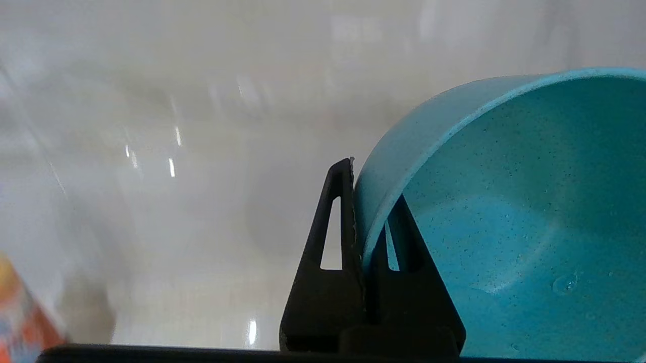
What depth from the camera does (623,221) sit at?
0.141 m

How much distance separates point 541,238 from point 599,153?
4.7cm

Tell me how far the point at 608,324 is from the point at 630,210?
4.9 centimetres

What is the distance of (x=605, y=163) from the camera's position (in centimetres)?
13.5

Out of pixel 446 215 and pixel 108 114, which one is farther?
pixel 108 114

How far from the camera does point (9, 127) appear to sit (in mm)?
233

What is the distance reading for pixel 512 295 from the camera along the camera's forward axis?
0.519 feet

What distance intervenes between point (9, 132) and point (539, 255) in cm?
34.7

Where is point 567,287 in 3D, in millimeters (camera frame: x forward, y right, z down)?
(151, 112, 45)

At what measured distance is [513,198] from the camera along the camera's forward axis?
0.155 meters

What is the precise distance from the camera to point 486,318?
15.6 centimetres

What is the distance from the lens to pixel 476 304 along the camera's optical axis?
0.158 m

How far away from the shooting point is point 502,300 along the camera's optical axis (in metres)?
0.158

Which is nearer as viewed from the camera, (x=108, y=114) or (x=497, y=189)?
(x=497, y=189)

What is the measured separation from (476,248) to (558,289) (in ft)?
0.134

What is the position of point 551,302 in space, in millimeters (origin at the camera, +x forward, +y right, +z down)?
(152, 106, 53)

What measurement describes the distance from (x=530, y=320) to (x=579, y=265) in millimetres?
34

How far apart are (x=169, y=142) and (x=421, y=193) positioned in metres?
0.207

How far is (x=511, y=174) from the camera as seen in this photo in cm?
14.9

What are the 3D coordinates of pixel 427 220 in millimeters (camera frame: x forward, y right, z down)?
(153, 48, 15)

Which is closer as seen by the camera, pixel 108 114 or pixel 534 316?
pixel 534 316
